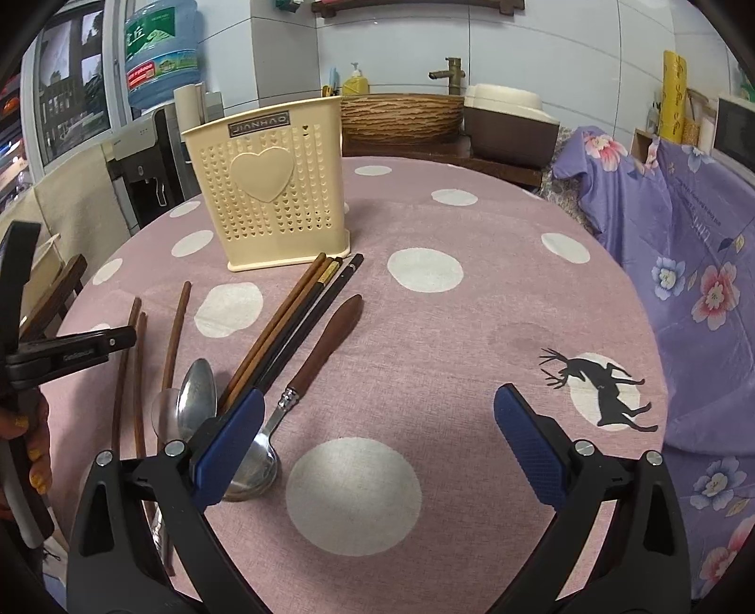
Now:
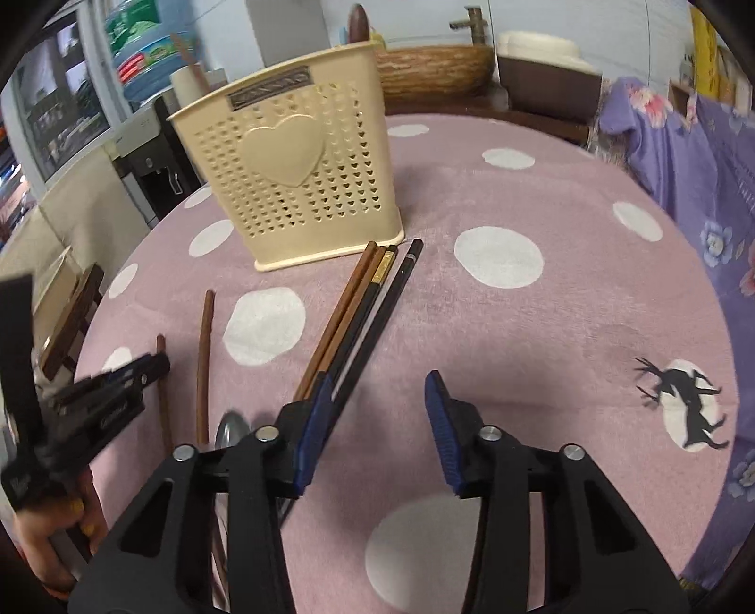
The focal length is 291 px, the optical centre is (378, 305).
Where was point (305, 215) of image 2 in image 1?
[272, 227]
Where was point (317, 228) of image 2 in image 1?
[281, 238]
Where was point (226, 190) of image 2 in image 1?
[215, 199]
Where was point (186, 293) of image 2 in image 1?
[166, 283]
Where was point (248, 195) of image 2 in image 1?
[231, 205]
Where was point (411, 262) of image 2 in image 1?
[351, 270]
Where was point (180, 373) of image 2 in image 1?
[154, 343]
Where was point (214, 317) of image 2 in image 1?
[189, 302]
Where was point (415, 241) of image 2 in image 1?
[357, 255]
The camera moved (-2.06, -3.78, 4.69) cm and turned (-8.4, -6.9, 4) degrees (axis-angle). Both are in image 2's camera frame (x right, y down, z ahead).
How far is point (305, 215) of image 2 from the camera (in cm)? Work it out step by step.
Match in image 1: (272, 227)
Lens distortion: too large to triangulate
Estimated depth ≈ 20.2 cm
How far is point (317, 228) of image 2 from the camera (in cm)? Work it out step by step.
Match in image 1: (281, 238)
Lens distortion: small
Without the rotation = (281, 238) rotated by (8.4, 6.9, -4) degrees = (309, 200)
Parallax in y = 200 − 228 = -28 px
Pixels from centre = 200 − 305 = -105 px
Depth = (focal length × move down − pixels from centre × move ahead) ÷ parallax = (291 × (-3.78) − (-105) × 4.69) ÷ (-28) = (-1099.98 − (-492.45)) ÷ (-28) = -607.53 ÷ (-28) = 21.7 cm
